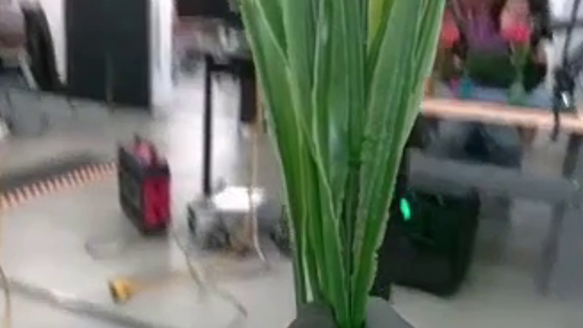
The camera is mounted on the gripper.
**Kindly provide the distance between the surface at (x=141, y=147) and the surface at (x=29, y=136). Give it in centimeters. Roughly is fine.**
Best guess: 232cm.

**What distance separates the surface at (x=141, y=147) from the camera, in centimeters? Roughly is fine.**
Roughly 332cm from the viewpoint.

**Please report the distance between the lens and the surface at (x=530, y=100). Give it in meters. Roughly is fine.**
Looks like 2.74m.

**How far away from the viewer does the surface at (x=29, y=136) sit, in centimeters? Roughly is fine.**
That's 512cm.

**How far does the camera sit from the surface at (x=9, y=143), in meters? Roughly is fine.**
Close to 4.80m.

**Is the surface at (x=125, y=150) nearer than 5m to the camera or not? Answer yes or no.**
Yes

